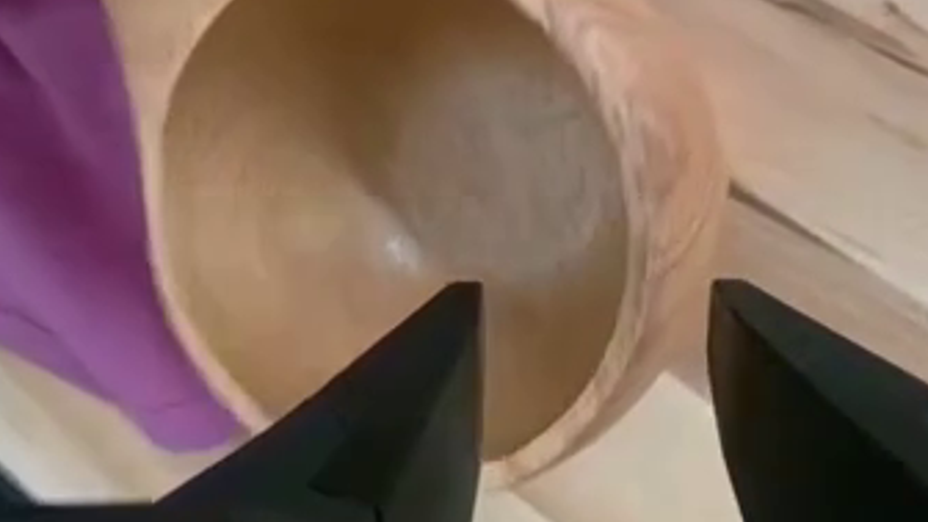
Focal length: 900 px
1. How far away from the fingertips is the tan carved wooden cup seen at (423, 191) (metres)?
about 0.084 m
